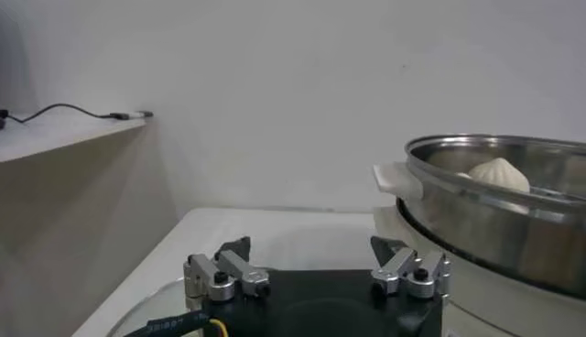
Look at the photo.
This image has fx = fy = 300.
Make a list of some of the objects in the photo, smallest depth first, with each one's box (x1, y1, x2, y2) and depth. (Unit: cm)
- metal steamer pot: [374, 135, 586, 299], 22.3 cm
- white steamed bun: [468, 158, 530, 192], 39.3 cm
- black USB cable: [0, 103, 154, 124], 55.3 cm

